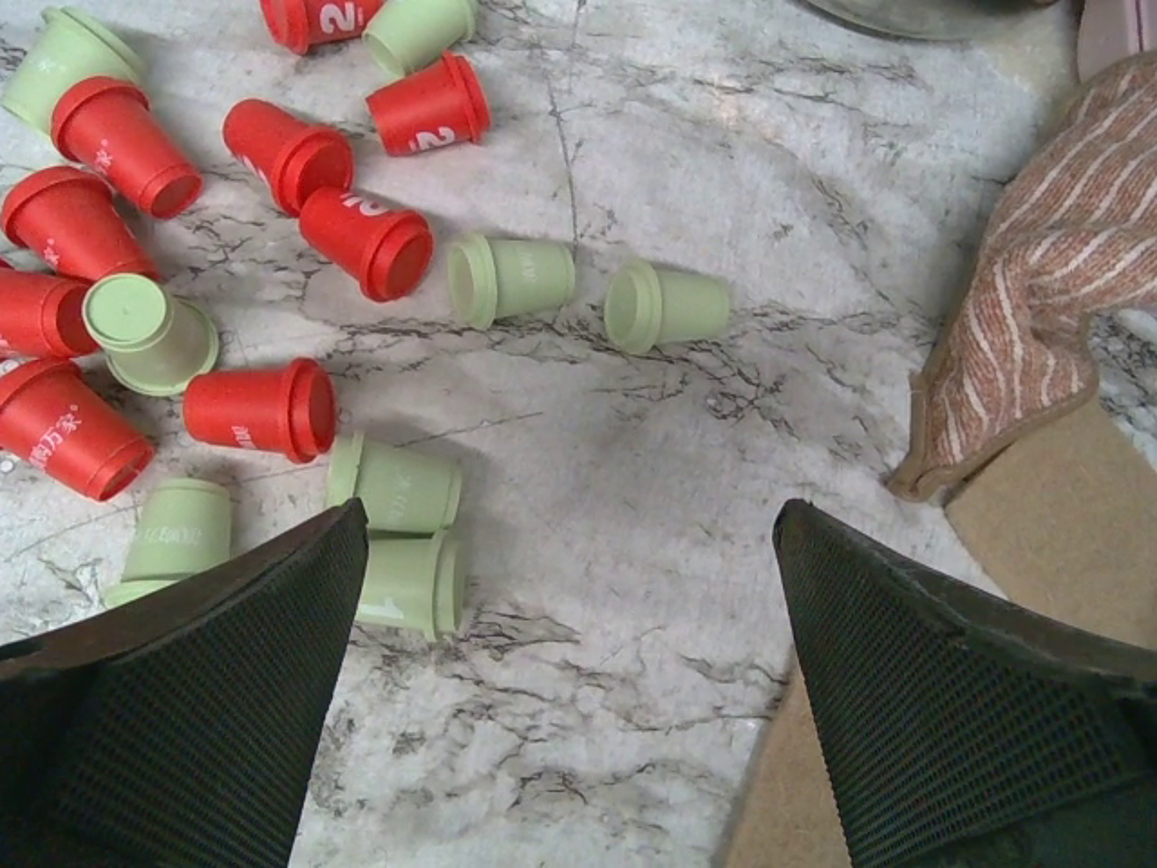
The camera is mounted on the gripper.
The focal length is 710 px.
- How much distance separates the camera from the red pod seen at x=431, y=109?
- The depth is 0.28 meters.
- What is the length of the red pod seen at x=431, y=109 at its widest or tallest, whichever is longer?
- Around 0.04 meters, longest side.
